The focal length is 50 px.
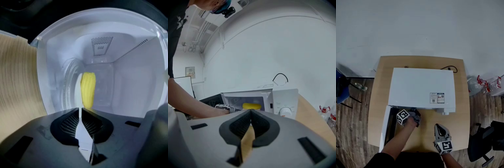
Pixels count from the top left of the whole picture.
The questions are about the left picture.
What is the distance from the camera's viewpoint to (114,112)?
244 mm

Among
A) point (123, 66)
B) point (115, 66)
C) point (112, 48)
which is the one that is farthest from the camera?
point (115, 66)

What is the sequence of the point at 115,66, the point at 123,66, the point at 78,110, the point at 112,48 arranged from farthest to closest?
the point at 115,66, the point at 123,66, the point at 112,48, the point at 78,110

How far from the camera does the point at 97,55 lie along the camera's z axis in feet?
0.621

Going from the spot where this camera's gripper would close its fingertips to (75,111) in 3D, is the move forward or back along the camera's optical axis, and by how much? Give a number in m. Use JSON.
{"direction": "back", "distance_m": 0.024}

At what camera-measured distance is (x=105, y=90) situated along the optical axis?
28.4cm

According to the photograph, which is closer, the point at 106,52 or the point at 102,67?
the point at 106,52

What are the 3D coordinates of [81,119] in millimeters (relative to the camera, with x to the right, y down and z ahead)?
(-3, 79, 97)

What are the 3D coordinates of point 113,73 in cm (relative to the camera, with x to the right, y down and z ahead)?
(16.4, -5.5, 25.6)

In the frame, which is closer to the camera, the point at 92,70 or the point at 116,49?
the point at 116,49

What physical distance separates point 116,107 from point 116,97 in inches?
2.12

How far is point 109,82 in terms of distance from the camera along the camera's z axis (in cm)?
27.0

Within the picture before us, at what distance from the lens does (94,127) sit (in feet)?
0.215

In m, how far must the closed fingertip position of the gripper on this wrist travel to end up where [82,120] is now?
0.032

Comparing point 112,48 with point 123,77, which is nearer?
point 112,48

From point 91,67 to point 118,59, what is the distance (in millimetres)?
141

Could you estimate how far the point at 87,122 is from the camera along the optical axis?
0.271 ft

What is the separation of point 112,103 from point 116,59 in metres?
0.244

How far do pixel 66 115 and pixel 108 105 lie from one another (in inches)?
12.47

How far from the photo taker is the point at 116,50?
0.443 feet

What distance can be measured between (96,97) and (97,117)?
0.825ft

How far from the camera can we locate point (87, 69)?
0.888 ft

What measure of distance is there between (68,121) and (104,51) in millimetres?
226

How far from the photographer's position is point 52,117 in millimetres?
58

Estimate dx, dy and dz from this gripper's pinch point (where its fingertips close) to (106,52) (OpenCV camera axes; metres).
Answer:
(0.089, -0.172, 0.050)

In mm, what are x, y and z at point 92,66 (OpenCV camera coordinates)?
(48, -98, 262)

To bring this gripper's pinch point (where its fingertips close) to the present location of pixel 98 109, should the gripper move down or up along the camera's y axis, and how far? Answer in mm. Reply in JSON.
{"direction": "down", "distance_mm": 110}
